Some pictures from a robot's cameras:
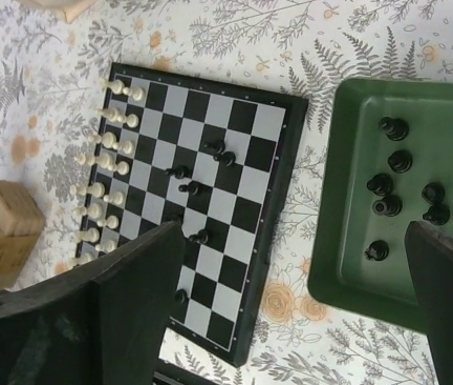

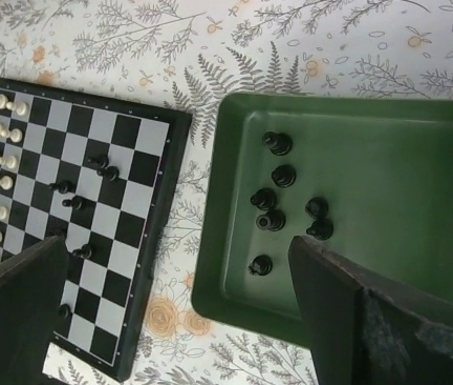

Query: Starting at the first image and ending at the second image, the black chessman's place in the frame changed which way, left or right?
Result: left
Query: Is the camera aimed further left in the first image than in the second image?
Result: yes
